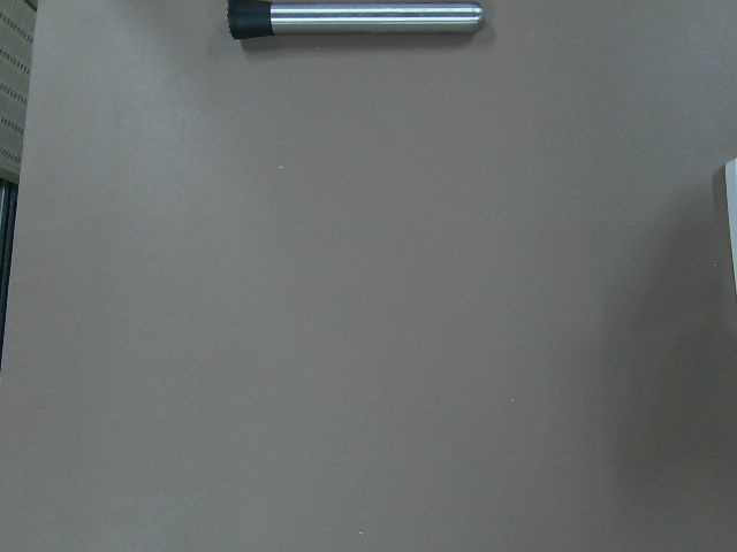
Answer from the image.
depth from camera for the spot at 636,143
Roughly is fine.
About 42 cm.
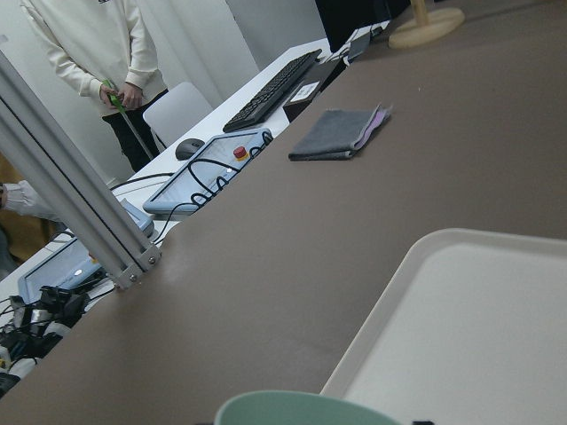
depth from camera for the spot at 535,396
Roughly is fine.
About 25 cm.
